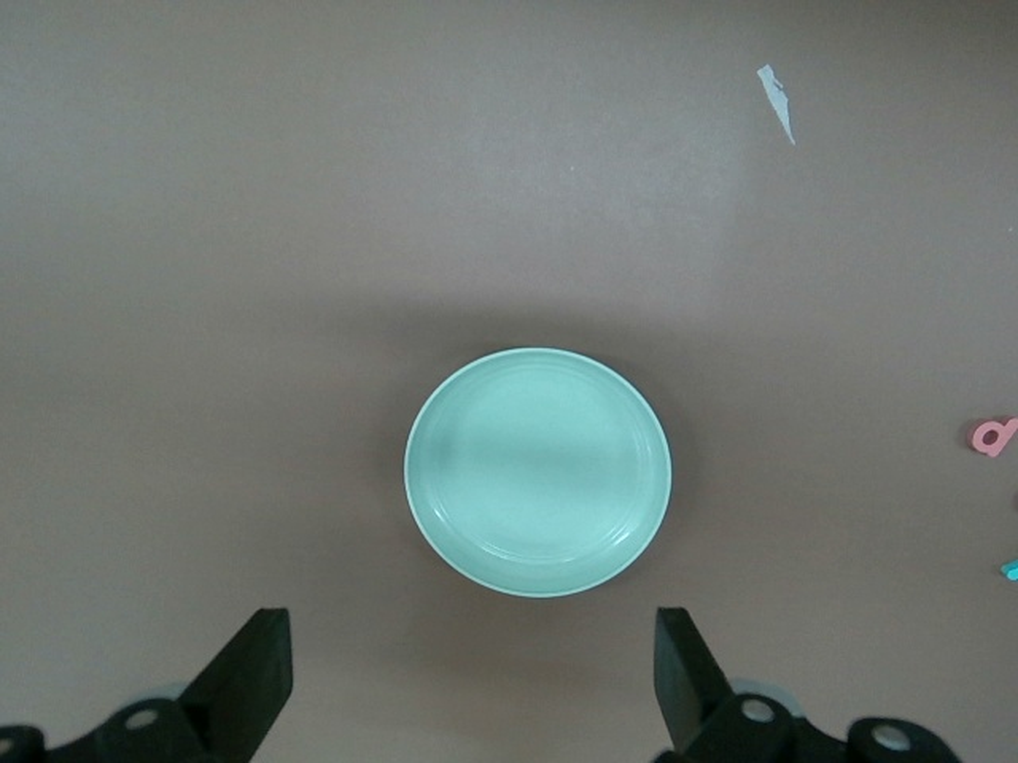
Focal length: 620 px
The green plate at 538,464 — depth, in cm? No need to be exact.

Around 48 centimetres.

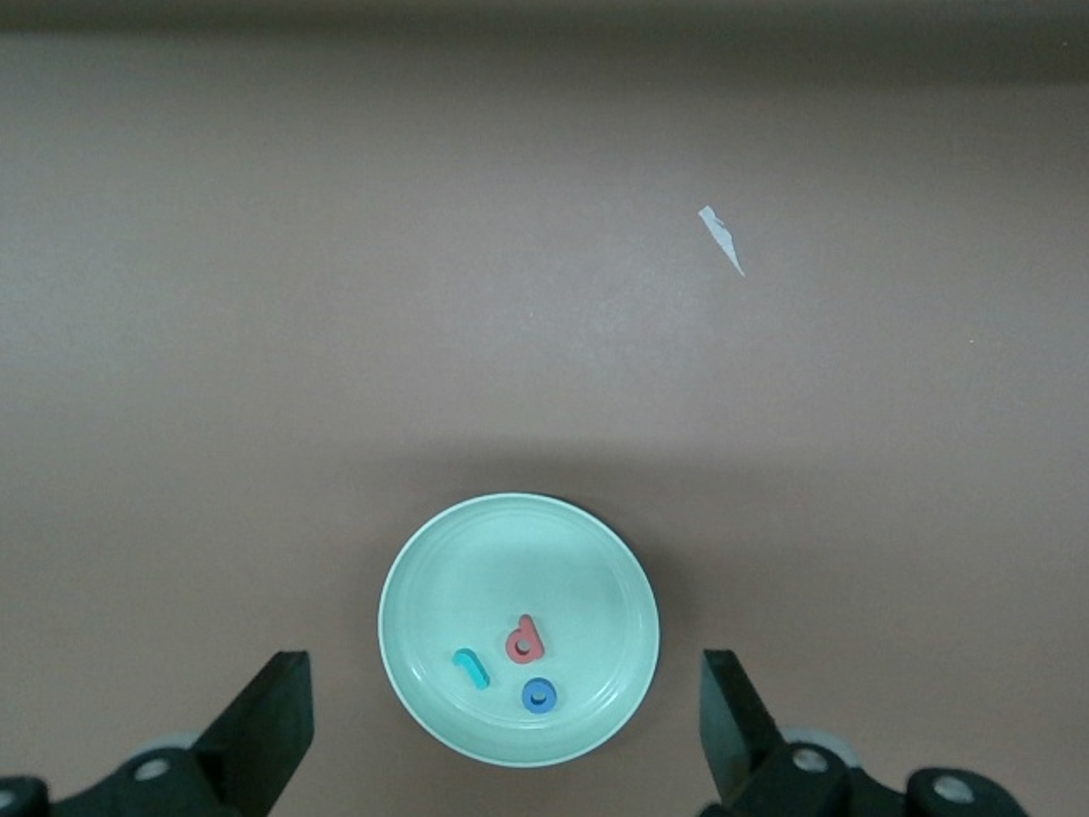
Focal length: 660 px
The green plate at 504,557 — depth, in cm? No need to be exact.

Around 48 centimetres.

